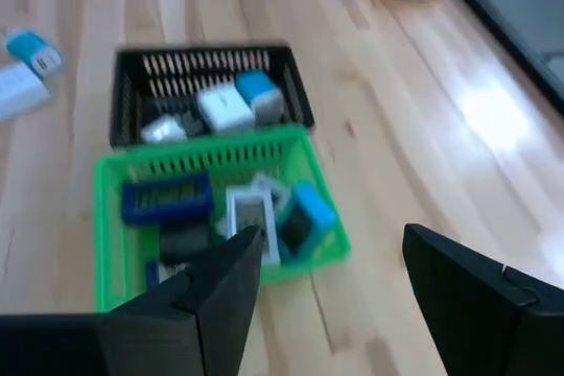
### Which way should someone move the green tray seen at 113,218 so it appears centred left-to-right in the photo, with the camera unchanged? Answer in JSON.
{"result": "right"}

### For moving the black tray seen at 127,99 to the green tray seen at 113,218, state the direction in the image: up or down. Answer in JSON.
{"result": "down"}

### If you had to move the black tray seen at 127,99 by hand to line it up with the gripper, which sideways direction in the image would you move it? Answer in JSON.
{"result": "right"}

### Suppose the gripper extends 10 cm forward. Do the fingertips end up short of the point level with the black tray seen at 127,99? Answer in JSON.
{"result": true}

